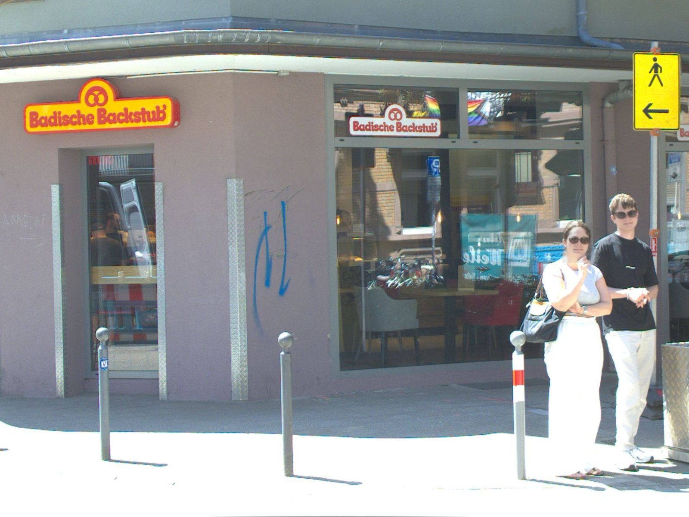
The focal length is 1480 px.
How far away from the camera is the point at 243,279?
1351 centimetres

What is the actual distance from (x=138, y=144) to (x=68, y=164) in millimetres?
781

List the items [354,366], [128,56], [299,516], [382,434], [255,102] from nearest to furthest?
[299,516], [382,434], [128,56], [255,102], [354,366]

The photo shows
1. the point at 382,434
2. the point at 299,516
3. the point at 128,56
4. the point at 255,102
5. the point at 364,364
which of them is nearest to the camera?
the point at 299,516

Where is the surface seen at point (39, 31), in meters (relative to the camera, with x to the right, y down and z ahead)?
(-2.97, -2.20, 14.32)

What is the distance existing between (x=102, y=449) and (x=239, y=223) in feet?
9.80

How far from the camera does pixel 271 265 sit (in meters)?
13.7

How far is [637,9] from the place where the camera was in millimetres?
15565

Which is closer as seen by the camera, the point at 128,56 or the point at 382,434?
the point at 382,434

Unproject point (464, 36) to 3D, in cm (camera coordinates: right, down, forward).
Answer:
(120, -219, 1469)

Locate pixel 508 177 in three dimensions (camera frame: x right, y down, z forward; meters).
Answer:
(2.80, -1.37, 25.20)

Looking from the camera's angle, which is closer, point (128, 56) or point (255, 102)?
point (128, 56)

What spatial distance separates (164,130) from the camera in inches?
536

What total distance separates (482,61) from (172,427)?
4.28 meters

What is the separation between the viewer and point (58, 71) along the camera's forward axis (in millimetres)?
12951

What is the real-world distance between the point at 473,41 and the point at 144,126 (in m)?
3.44

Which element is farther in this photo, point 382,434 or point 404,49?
point 404,49

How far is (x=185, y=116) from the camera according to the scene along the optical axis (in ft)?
44.5

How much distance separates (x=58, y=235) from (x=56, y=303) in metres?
0.66

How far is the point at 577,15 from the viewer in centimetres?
1521

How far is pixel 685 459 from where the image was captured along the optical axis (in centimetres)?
1019

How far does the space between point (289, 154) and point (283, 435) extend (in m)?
3.18

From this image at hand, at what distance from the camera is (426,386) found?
14345mm
